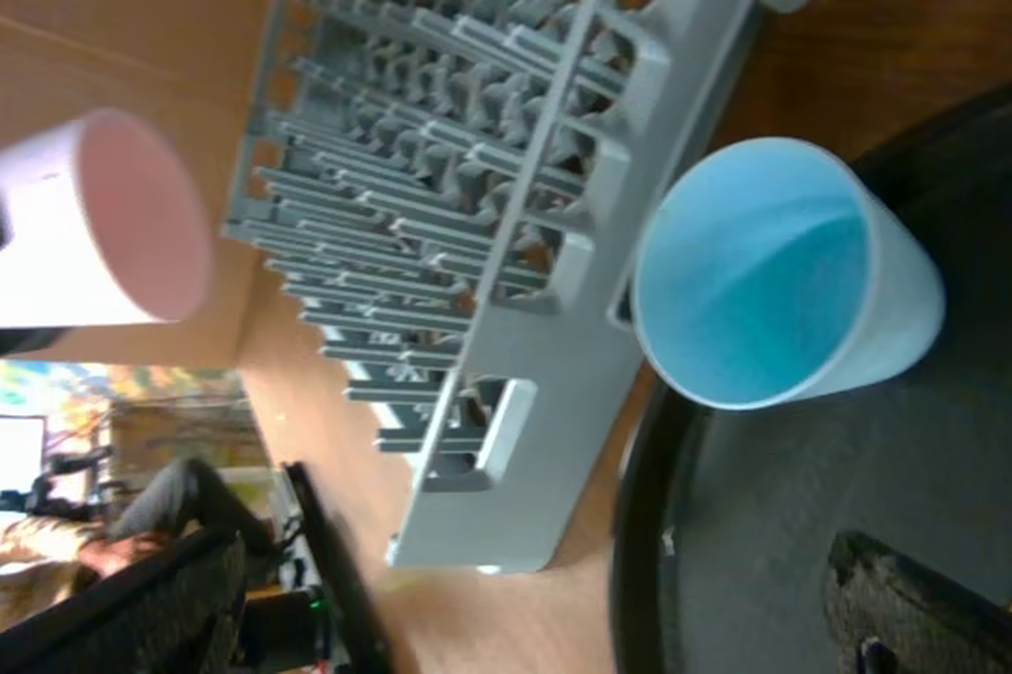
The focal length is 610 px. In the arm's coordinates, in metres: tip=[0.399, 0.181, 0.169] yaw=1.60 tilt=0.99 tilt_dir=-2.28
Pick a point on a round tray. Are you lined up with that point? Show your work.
Round tray: pixel (941, 459)
Where the gripper would land, going straight down: (913, 494)
Offset right in the picture ~ 0.010 m
Offset up in the picture ~ 0.013 m
Picture right, in the arm's axes = (cos(yaw), sin(yaw)) = (cos(1.60), sin(1.60)) = (-0.029, 1.000)
Picture up, in the arm's axes = (-sin(yaw), cos(yaw)) = (-1.000, -0.029)
Move = offset right * picture right + offset up * picture up = 0.010 * (-0.029, 1.000) + 0.013 * (-1.000, -0.029) = (-0.013, 0.010) m
Goal = tip + move = (0.399, 0.181) + (-0.013, 0.010) = (0.386, 0.191) m
Distance to move = sqrt((-0.013)**2 + 0.010**2) = 0.016 m
Lined up (within 0.02 m)? 0.016 < 0.02, so yes
